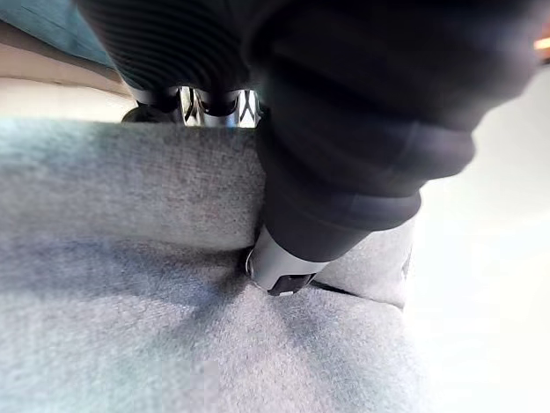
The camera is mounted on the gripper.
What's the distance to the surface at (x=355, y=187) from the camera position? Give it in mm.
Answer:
63 mm
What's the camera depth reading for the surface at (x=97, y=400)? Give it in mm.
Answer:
87 mm
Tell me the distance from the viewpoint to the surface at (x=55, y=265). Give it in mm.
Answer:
98 mm
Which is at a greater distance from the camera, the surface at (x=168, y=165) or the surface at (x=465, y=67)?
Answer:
the surface at (x=168, y=165)
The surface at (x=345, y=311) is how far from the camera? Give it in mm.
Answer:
117 mm
